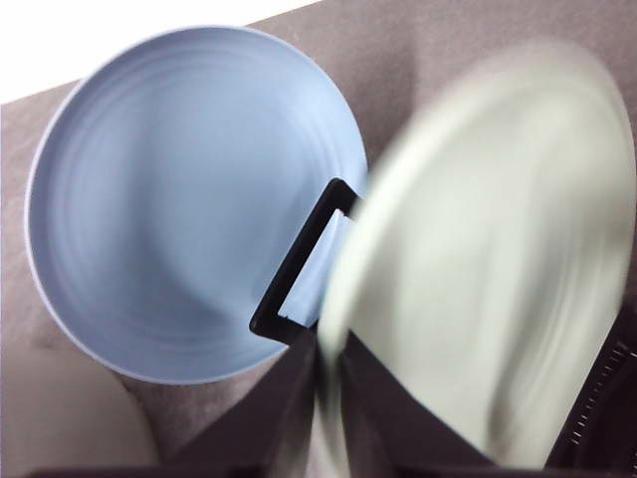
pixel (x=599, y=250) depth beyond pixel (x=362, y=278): 6.1 cm
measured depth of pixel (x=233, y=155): 27.1 cm
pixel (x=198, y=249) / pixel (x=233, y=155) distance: 6.0 cm
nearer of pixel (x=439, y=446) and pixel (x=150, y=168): pixel (x=439, y=446)
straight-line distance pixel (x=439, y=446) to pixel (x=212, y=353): 23.1 cm
